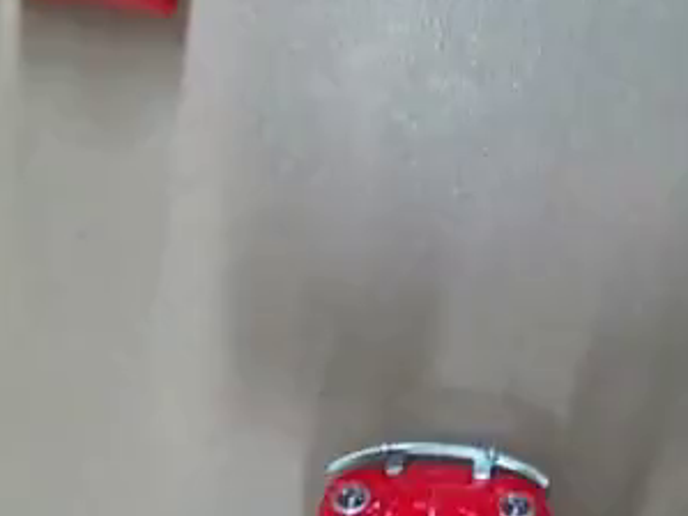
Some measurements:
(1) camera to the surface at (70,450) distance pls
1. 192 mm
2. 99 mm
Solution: 1
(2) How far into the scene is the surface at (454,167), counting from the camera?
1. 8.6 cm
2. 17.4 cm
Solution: 2
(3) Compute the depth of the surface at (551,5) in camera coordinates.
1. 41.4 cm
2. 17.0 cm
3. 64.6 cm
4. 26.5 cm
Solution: 2
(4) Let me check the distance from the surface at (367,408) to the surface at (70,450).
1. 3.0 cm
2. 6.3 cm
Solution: 2
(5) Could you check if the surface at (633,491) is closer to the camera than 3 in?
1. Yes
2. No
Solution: 2
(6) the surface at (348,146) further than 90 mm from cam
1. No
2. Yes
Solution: 2
